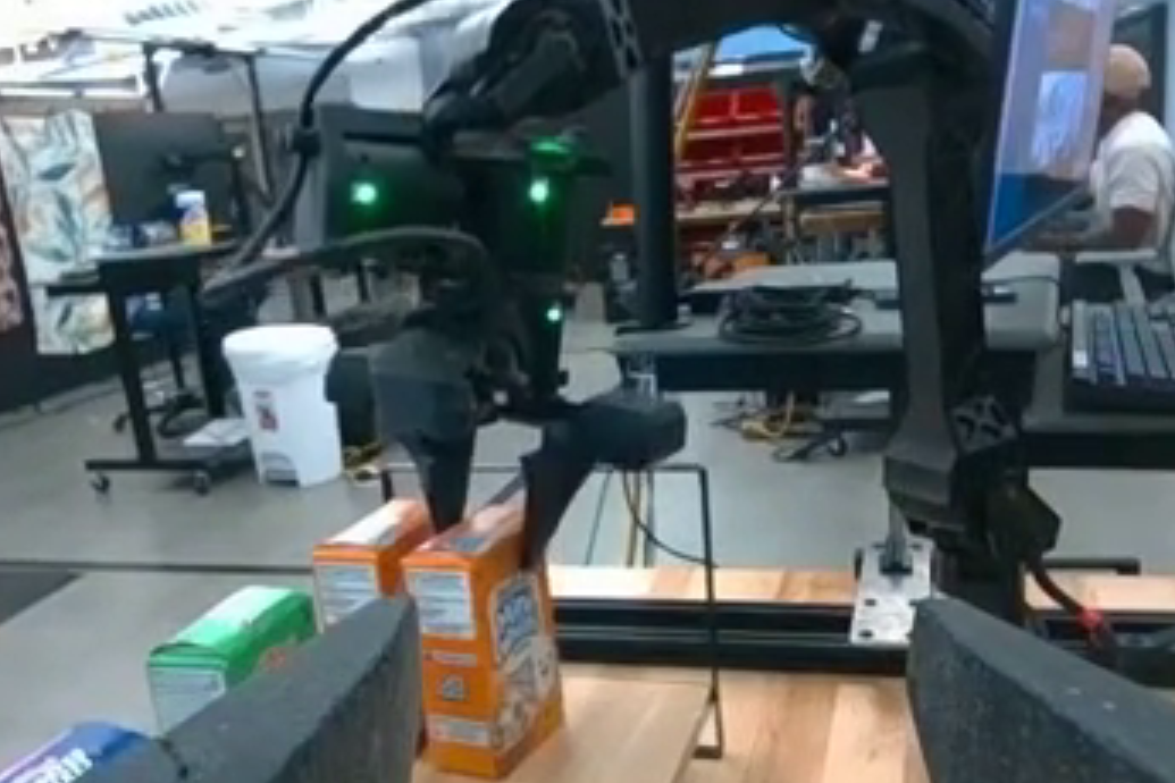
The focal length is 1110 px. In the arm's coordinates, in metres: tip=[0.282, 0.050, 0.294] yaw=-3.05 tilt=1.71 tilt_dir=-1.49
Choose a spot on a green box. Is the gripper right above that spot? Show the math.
Green box: at (236, 641)
Going straight down, the gripper lands: below the picture
Offset right in the picture ≈ -0.165 m
Offset up in the picture ≈ 0.345 m
Picture right, in the arm's axes = (cos(yaw), sin(yaw)) = (cos(-3.05), sin(-3.05)) = (-0.996, -0.091)
Picture up, in the arm's axes = (-sin(yaw), cos(yaw)) = (0.091, -0.996)
Move = offset right × picture right + offset up × picture up = -0.165 × (-0.996, -0.091) + 0.345 × (0.091, -0.996) = (0.196, -0.329) m
New position = tip + move = (0.282, 0.050) + (0.196, -0.329) = (0.478, -0.279) m
Distance to move = √(0.196² + (-0.329)²) = 0.383 m
Lined up (within 0.02 m)? 0.383 ≥ 0.02, so no
